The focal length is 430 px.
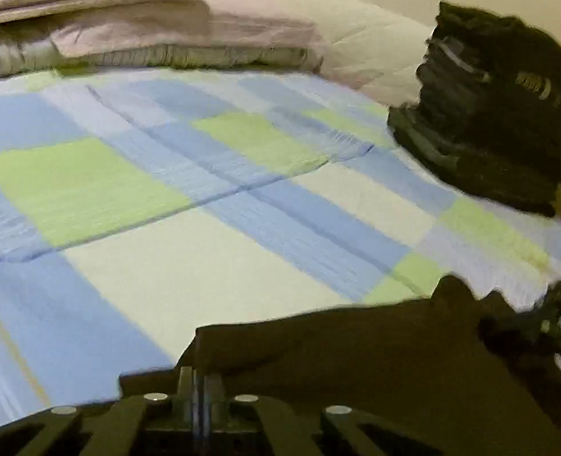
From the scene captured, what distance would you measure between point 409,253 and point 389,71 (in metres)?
0.861

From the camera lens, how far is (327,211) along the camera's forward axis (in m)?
0.453

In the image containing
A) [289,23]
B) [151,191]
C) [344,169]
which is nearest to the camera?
[151,191]

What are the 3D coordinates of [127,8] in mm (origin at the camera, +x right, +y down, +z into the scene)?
(-252, -406, 646)

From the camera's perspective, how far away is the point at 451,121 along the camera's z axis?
70.8 centimetres

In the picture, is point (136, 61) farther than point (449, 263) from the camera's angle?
Yes

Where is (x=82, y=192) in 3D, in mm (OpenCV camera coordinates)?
(-168, -34, 332)

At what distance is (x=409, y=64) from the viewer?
110.5 centimetres

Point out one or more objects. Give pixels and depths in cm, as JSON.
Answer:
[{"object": "checked bedspread", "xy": [74, 184], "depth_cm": 33.9}]

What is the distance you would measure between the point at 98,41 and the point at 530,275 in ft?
2.484

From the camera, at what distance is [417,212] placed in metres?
0.537

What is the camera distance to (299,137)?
62.4 cm

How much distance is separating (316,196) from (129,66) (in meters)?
0.469

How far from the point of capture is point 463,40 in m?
0.681

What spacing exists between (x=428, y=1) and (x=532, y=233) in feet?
2.986

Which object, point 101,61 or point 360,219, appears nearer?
point 360,219

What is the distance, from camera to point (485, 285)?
1.444ft

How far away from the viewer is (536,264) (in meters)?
0.559
